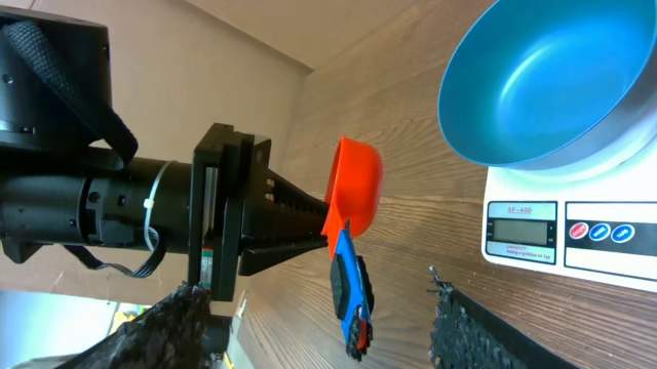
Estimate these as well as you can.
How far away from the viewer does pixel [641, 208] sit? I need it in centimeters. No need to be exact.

about 24 cm

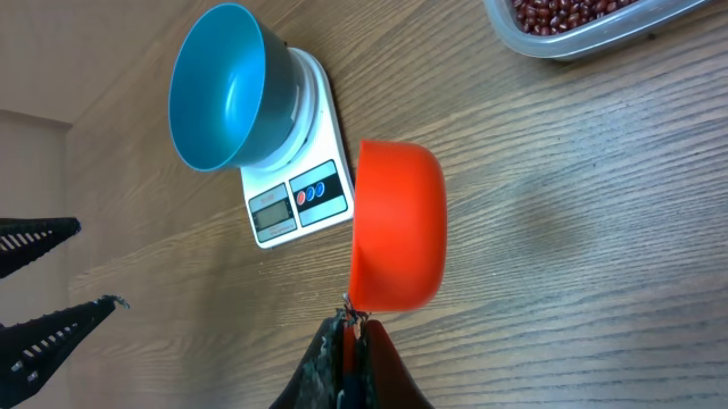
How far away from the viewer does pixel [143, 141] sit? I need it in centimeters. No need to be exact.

about 67 cm

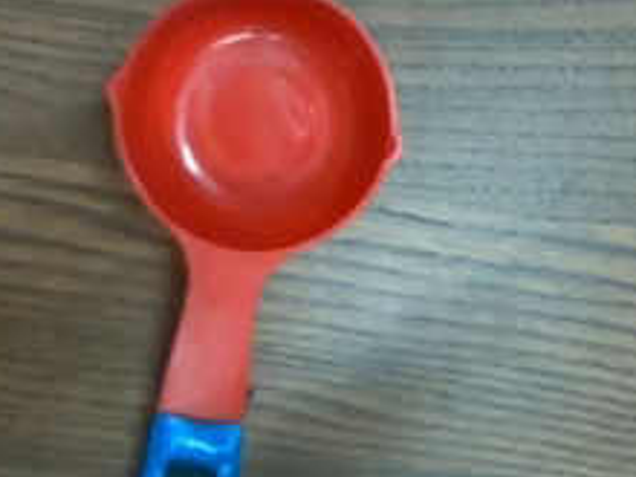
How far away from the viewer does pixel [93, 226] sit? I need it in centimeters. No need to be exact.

about 25 cm

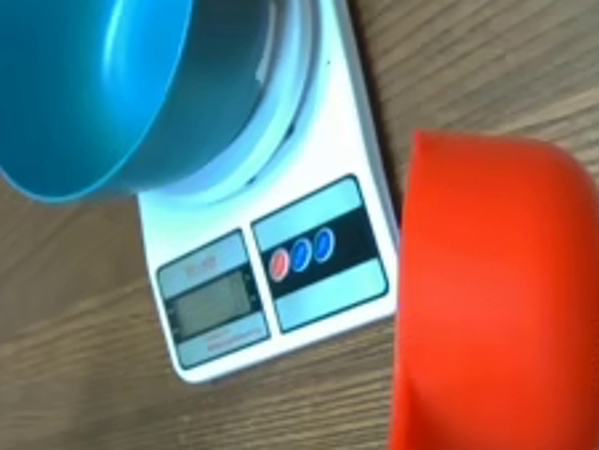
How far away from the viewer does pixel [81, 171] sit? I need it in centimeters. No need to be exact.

about 43 cm

